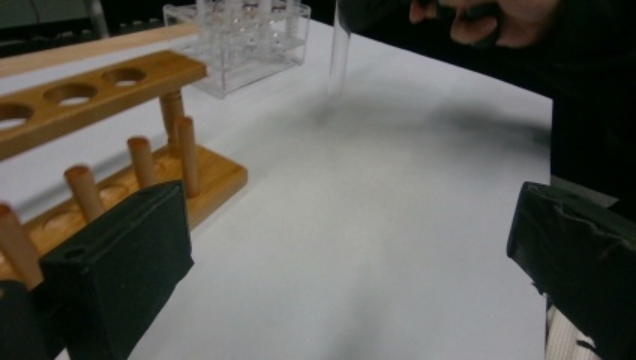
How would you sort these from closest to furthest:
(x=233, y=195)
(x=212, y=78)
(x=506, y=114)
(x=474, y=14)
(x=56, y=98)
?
1. (x=56, y=98)
2. (x=233, y=195)
3. (x=474, y=14)
4. (x=212, y=78)
5. (x=506, y=114)

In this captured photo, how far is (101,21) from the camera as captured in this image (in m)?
1.515

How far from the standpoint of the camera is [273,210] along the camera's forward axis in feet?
0.774

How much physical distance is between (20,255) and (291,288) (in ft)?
0.409

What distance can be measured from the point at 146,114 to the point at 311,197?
182mm

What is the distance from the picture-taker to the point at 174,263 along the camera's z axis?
0.078 m

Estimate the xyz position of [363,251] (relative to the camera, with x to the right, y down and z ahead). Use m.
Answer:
(0.031, 0.048, 0.219)

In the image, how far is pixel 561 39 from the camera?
0.910 ft

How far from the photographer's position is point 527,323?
0.194 metres

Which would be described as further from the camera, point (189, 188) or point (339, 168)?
point (339, 168)

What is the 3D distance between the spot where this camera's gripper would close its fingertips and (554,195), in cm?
6.0

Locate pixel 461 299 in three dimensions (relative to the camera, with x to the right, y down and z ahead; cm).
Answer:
(8.9, 7.4, 20.1)

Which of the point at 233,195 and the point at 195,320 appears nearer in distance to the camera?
the point at 195,320

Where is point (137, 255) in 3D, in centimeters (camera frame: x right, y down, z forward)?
(-3.6, 1.5, 6.5)

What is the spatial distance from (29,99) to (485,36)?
12.65 inches

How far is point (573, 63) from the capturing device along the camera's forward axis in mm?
289

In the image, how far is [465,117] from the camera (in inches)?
15.57

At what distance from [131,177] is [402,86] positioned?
0.352 m

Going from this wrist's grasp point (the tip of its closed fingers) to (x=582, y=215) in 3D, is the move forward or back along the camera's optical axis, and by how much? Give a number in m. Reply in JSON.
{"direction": "back", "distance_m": 0.047}

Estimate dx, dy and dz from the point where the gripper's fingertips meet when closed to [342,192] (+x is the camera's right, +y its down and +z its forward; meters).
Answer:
(0.010, 0.002, 0.148)

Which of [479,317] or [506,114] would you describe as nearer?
[479,317]

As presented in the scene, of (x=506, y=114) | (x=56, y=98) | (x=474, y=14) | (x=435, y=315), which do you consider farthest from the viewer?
(x=506, y=114)

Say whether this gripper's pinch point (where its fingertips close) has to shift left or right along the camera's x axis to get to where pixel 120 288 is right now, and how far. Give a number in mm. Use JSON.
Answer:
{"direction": "left", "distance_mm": 47}

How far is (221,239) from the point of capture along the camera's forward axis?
210 mm

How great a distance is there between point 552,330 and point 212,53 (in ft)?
1.191

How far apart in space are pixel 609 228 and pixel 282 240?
6.96 inches

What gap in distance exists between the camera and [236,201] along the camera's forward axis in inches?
9.36
